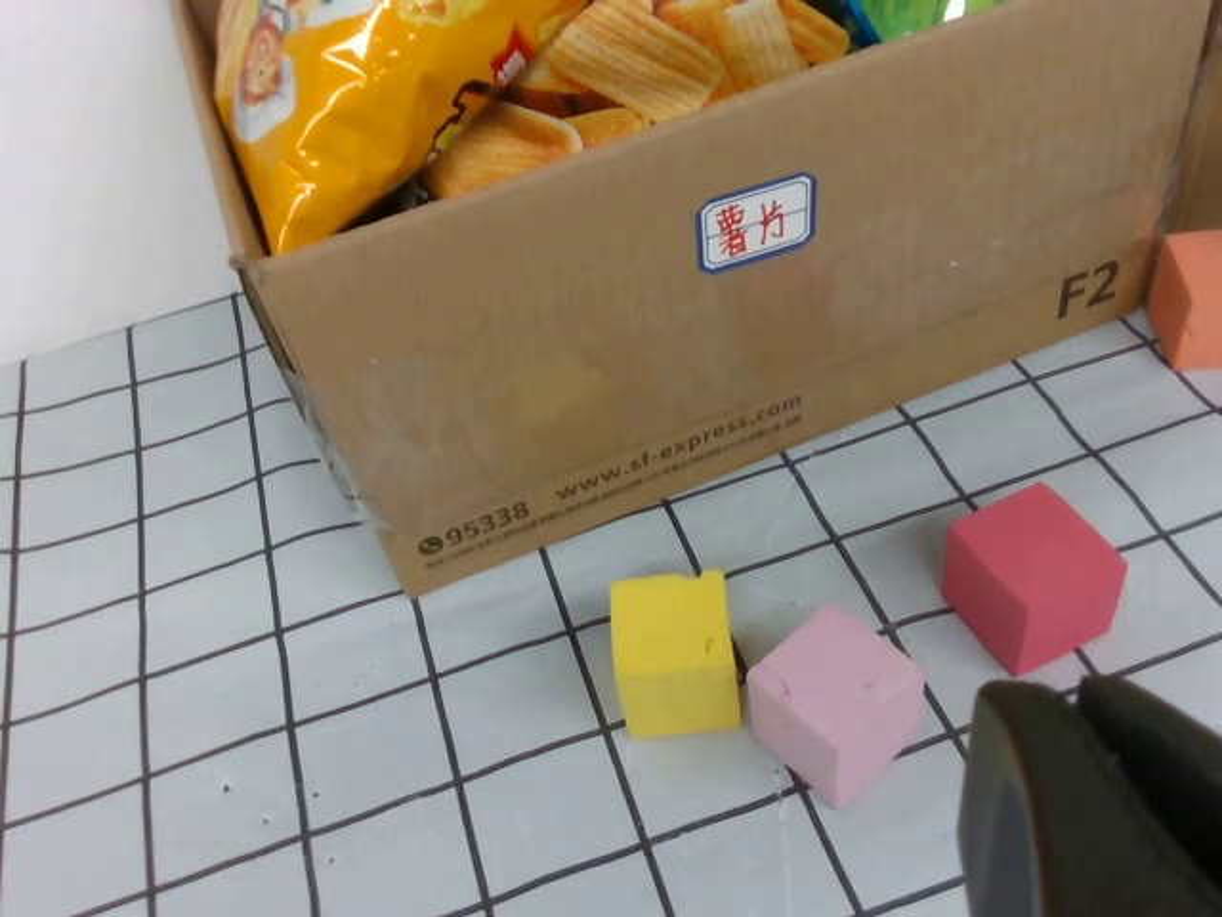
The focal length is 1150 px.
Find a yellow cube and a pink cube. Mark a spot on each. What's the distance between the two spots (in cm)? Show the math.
Yellow cube: pixel (673, 650), depth ≈ 34.4 cm
Pink cube: pixel (833, 696), depth ≈ 32.4 cm
Offset in the image plane ≈ 4.5 cm
Depth offset = 34.4 - 32.4 = 2.0 cm
Distance = √(offset in the image plane² + depth offset²) = √(4.5² + 2.0²) = 4.9 cm
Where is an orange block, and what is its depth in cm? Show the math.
Pixel: (1186, 295)
Edge pixels: (1184, 234), (1184, 369)
Size in pixels = 369 - 234 = 135 px
True size ≈ 5.0 cm
Depth = focal length × true size / size in pixels = 1150 × 5.0 / 135 = 42.6 cm
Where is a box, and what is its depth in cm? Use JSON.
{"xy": [527, 358], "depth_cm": 35.1}
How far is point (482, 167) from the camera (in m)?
0.402
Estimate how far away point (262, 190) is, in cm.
33.8
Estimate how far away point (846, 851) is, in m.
0.332
